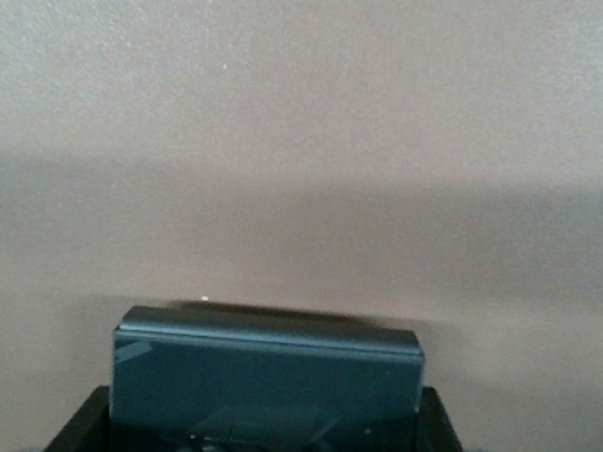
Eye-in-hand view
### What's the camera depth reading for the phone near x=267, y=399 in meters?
Looks like 0.134m.

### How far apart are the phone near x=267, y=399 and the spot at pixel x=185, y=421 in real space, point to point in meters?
Around 0.020m.

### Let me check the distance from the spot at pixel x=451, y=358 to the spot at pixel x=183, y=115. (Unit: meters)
Around 0.100m, point to point.

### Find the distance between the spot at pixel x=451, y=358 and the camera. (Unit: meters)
Looks like 0.161m.

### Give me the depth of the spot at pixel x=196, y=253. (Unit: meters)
It's 0.157m away.

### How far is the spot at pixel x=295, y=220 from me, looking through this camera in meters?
I'd estimate 0.155m.

